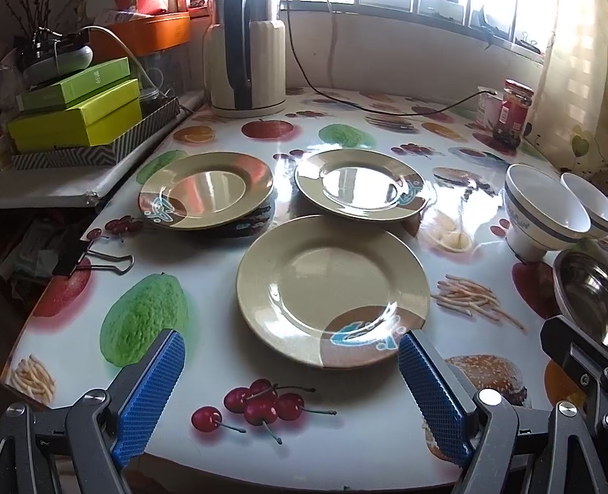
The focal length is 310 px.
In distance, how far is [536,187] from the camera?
27.4 cm

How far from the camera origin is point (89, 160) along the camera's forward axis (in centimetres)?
39.2

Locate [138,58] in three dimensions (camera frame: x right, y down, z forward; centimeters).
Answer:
(-32.5, -37.9, 46.6)

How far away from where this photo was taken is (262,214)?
1.013 feet

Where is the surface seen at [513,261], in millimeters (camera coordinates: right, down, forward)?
(222, 15, 272)

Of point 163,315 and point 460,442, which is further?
point 163,315

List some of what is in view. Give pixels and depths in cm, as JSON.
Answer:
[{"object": "large plate", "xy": [334, 290], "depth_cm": 23.8}]

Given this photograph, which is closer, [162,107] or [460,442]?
[460,442]

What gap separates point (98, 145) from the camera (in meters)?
0.373

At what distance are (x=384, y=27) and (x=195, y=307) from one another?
2.369 ft

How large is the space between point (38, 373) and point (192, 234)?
7.68 inches

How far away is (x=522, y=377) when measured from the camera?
0.180m

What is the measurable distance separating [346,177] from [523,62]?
718 mm

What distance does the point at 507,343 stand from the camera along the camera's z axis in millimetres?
203

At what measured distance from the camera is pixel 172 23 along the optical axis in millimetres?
472

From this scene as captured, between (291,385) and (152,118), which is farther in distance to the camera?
(152,118)

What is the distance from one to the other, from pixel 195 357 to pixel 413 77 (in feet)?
2.500

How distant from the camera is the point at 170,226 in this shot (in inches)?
10.39
